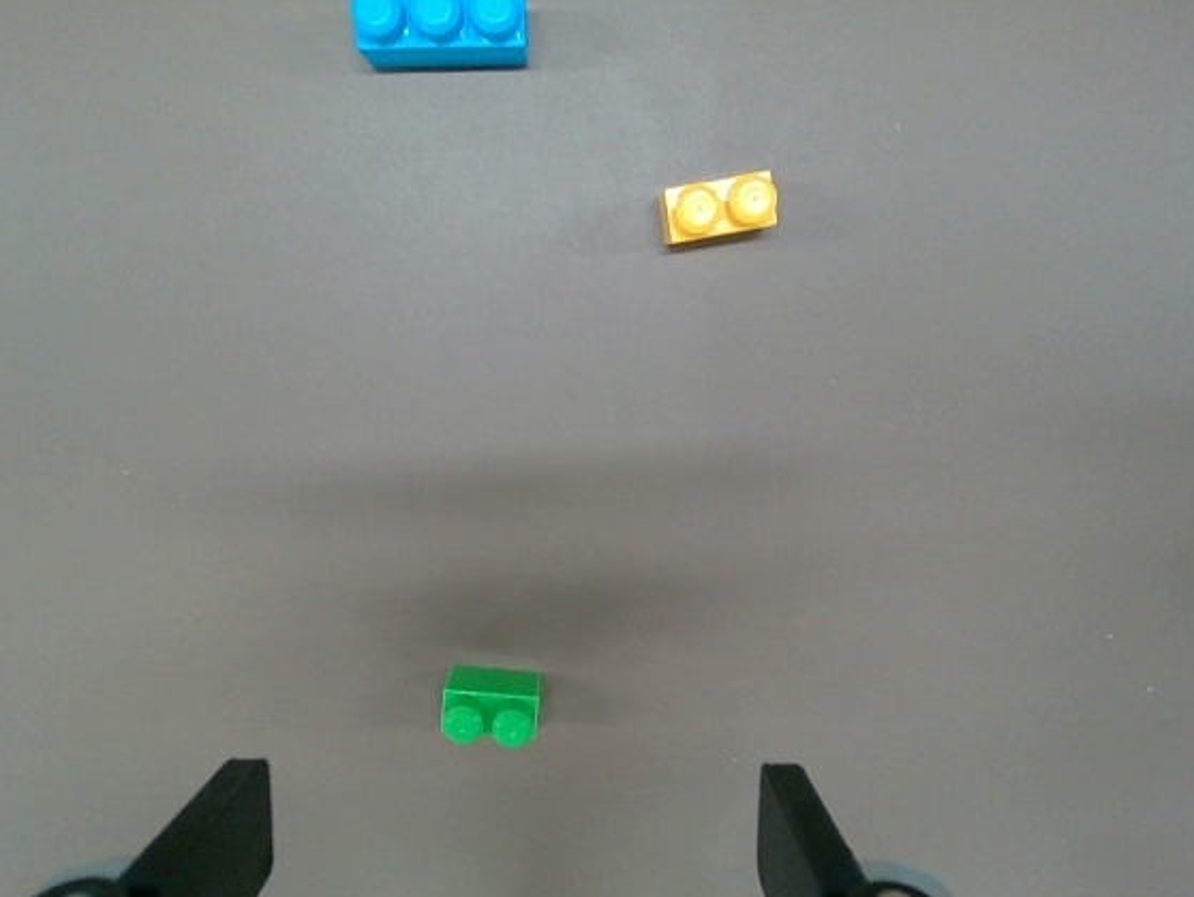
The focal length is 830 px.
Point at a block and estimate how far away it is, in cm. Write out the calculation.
Location: (433, 24)
Opposite edges: (354, 26), (527, 23)
Size in the image = sqrt((527 - 354)**2 + (26 - 23)**2) = 173 px
True size ~ 9.4 cm
Distance = focal length * true size / size in the image = 830 * 9.4 / 173 = 45.1 cm
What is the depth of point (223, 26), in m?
0.482
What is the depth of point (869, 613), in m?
0.569
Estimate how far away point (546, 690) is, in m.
0.577
